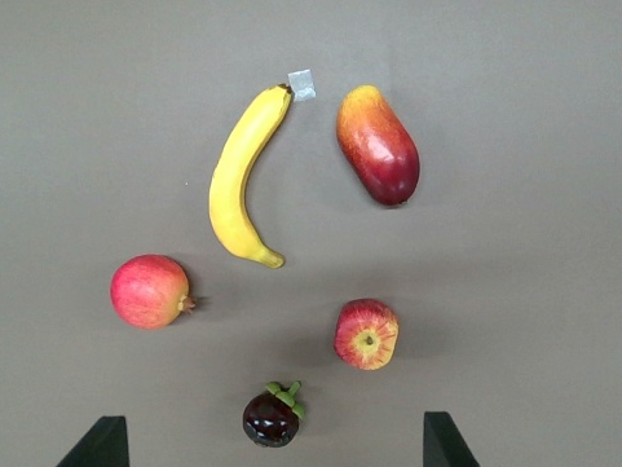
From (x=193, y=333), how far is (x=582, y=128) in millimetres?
471

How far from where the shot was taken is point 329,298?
0.55 meters

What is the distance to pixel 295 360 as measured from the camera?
1.854ft

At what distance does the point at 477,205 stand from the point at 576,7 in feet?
0.71

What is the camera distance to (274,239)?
1.796 feet

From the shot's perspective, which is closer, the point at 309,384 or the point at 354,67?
the point at 354,67

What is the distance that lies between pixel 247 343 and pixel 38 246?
261 millimetres

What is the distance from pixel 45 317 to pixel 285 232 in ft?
0.97

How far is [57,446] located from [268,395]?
0.913 ft

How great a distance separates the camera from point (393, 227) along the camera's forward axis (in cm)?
53.8

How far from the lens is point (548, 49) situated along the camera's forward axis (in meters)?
0.50

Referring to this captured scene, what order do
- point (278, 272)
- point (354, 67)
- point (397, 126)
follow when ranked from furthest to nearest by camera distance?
point (278, 272)
point (354, 67)
point (397, 126)

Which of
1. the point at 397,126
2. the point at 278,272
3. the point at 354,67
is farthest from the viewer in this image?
the point at 278,272

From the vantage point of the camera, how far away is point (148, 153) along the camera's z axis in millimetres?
541

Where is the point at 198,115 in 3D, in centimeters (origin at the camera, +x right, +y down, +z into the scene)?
(-12.0, -12.5, 53.3)

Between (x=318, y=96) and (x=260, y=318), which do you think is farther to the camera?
(x=260, y=318)

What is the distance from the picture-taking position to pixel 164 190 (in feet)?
1.79

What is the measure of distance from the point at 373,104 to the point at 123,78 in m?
0.27

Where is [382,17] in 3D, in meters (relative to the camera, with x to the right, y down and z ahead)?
(0.072, -0.220, 0.509)

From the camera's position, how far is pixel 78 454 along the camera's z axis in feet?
0.41

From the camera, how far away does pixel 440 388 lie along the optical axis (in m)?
0.56

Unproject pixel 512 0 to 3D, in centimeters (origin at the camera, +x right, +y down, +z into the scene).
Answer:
(20.2, -23.3, 49.9)

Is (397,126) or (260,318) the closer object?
(397,126)
